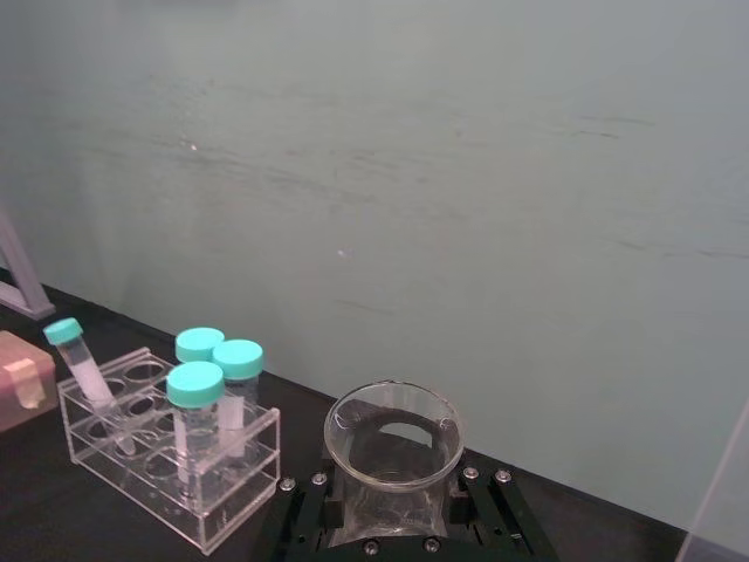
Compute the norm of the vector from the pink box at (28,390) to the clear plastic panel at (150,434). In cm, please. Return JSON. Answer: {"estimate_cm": 17.1}
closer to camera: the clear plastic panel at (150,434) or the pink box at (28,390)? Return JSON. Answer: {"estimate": "clear plastic panel"}
